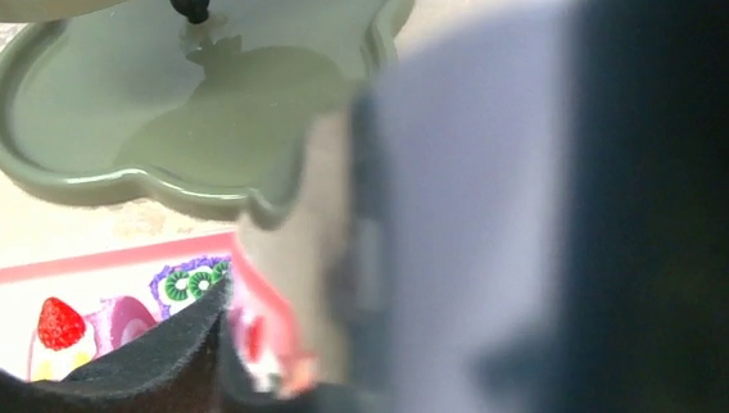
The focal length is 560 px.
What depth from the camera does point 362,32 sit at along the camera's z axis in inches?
12.94

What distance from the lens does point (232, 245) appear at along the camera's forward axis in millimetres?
269

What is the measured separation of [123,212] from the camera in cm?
28.9

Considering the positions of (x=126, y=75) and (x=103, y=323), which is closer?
(x=103, y=323)

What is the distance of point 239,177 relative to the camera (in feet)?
0.93

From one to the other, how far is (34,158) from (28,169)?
12mm

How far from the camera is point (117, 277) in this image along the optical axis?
26.9 cm

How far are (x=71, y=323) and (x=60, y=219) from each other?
11.1 centimetres

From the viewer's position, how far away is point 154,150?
29.8 centimetres

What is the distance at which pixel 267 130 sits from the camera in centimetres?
29.8

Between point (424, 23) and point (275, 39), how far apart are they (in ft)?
0.29

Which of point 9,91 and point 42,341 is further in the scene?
point 9,91

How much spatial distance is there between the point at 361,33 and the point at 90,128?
0.543ft

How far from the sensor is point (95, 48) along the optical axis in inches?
13.53

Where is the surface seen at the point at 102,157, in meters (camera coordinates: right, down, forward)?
(-0.144, -0.027, 0.300)

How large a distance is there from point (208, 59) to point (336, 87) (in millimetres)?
82

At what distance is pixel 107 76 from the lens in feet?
1.08

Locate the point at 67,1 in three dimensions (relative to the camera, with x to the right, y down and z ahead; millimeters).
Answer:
(-96, -66, 175)

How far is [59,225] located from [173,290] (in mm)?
88

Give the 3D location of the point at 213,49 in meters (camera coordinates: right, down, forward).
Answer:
(-0.091, -0.095, 0.332)
